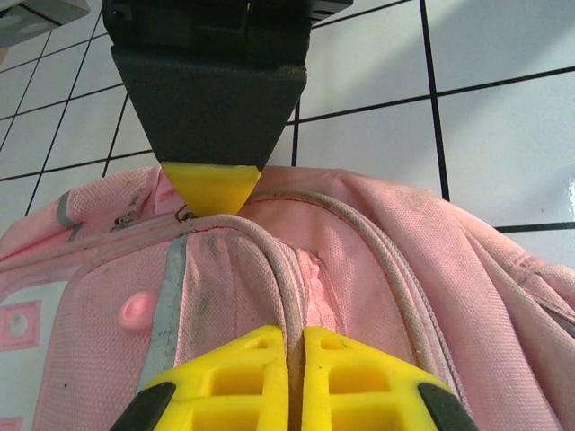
- Let me know the depth of the spot at pixel (192, 106). Report lengths in cm.
= 10.7
- Of the two, the spot at pixel (278, 366) and the spot at pixel (441, 118), which one is farther back?
= spot at pixel (441, 118)
- Given 30 cm, is the spot at pixel (92, 319) nearer the camera than that? True or false?
= true
- Say the depth of the spot at pixel (378, 258). Report lengths in cm.
= 12.3
- Depth reading at the spot at pixel (207, 279) in cm?
= 12.3
